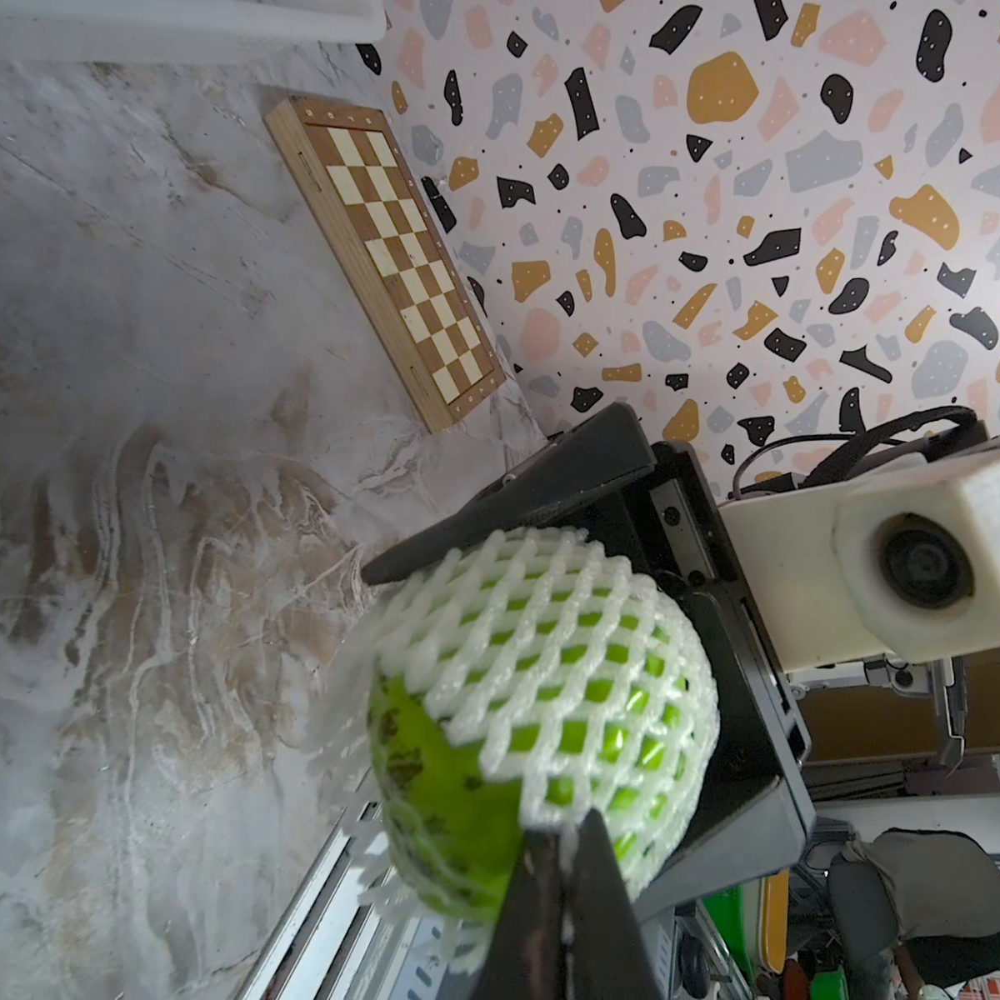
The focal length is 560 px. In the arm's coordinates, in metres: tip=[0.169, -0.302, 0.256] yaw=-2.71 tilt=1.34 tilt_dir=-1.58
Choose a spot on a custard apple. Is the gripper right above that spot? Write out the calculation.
Custard apple: pixel (450, 802)
Spot straight below the gripper: (421, 851)
Error right in the picture ≈ -0.012 m (measured parallel to the ground, though from here the point appears right of the landing spot)
Error up in the picture ≈ 0.005 m
Picture right, in the arm's axes = (cos(yaw), sin(yaw)) = (cos(-2.71), sin(-2.71)) = (-0.908, -0.418)
Picture up, in the arm's axes = (-sin(yaw), cos(yaw)) = (0.418, -0.908)
Move = error right * picture right + error up * picture up = -0.012 * (-0.908, -0.418) + 0.005 * (0.418, -0.908) = (0.013, 0.000) m
Target = tip + move = (0.169, -0.302) + (0.013, 0.000) = (0.182, -0.302) m
Length of the move = sqrt(0.013^2 + 0.000^2) = 0.013 m
Lined up (within 0.02 m)? 0.013 < 0.02, so yes
